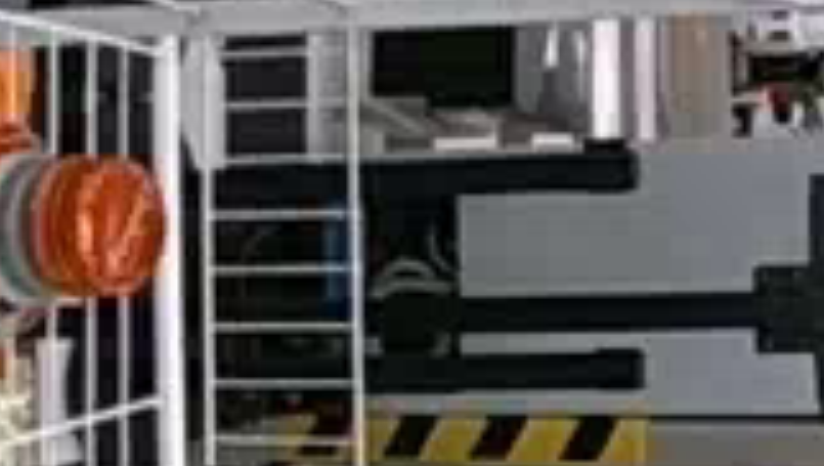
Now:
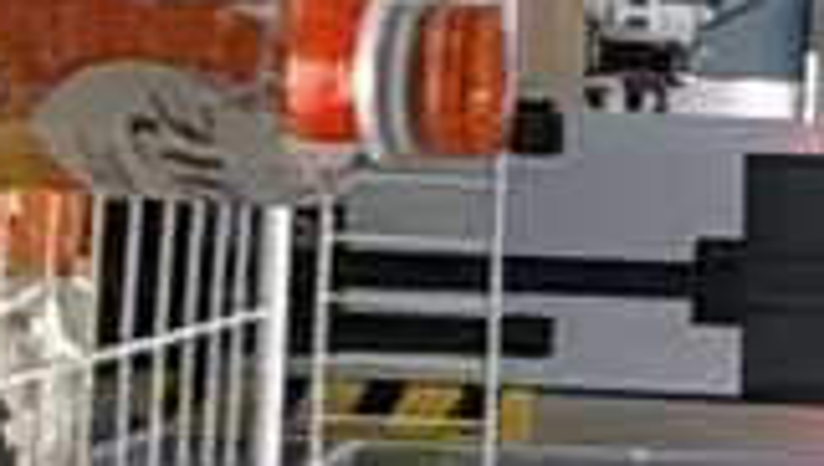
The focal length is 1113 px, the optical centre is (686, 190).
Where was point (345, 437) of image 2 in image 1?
out of view
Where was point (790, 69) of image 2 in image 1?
out of view
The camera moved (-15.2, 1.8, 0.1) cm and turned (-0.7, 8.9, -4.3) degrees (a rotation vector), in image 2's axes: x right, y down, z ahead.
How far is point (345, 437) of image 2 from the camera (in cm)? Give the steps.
Match in image 1: out of view, so can't triangulate
Estimated depth ≈ 206.5 cm
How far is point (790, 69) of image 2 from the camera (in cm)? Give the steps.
Match in image 1: out of view, so can't triangulate
Estimated depth ≈ 940.5 cm
